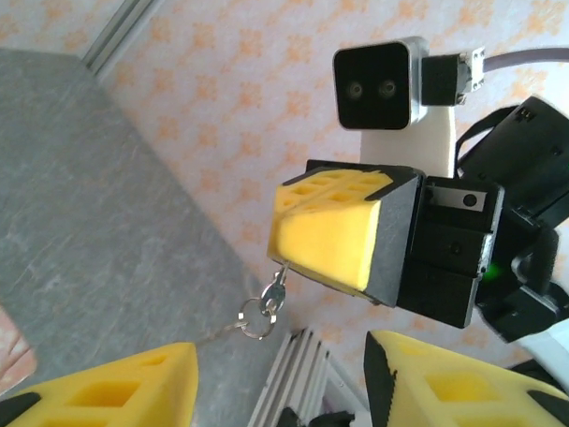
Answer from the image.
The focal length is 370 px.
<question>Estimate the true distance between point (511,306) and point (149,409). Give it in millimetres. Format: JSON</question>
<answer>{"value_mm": 263}</answer>
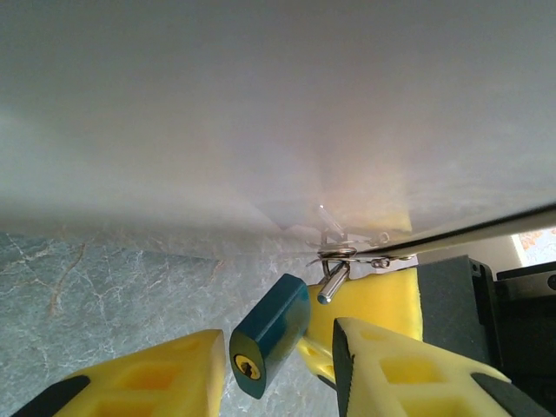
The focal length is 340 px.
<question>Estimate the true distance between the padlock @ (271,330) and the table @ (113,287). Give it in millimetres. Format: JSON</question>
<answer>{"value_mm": 100}</answer>
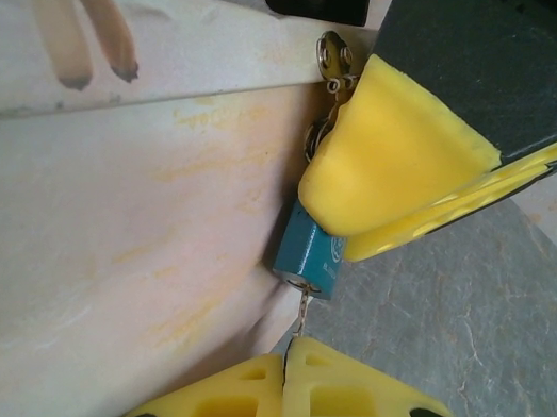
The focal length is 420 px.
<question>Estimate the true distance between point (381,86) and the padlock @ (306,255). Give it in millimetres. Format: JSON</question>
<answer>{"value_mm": 39}</answer>
